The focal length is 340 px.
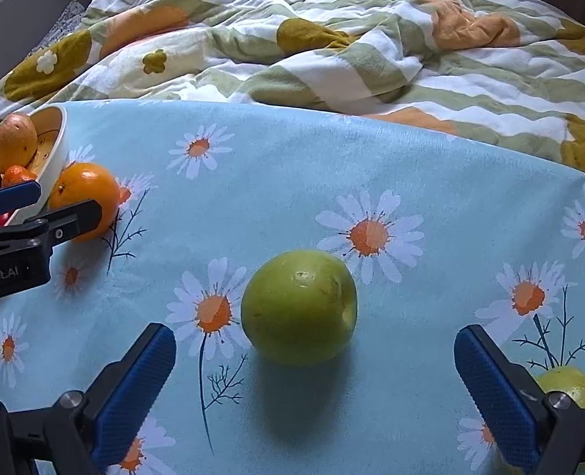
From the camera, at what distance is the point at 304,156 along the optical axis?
0.731 ft

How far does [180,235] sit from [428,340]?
0.530 ft

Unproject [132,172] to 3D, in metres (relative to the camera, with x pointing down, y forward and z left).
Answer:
(-0.053, 0.252, 0.132)

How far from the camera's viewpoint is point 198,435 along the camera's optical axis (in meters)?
0.15

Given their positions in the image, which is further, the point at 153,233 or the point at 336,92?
the point at 336,92

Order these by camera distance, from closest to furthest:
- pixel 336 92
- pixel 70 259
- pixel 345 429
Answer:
pixel 345 429 → pixel 70 259 → pixel 336 92

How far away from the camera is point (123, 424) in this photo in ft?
0.24

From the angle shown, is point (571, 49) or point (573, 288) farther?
point (571, 49)

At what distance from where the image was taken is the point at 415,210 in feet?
0.62

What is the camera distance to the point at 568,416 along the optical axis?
52 millimetres

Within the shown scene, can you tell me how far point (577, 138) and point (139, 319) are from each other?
538mm

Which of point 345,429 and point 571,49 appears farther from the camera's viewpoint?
point 571,49

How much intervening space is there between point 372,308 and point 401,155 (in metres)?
0.10

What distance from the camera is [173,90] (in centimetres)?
59.4

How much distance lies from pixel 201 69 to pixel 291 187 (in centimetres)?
56.3

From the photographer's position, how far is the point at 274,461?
0.14 m

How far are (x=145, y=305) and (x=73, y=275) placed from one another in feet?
0.26

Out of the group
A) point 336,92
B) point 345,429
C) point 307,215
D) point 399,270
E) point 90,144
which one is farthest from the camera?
point 336,92

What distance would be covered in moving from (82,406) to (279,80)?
1.521 feet

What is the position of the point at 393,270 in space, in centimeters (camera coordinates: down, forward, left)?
(1.8, 17.4, -5.4)

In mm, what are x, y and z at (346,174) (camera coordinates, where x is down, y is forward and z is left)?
(-40, 209, -34)

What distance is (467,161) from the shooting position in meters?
0.20

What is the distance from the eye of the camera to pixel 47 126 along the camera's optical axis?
31.1 centimetres
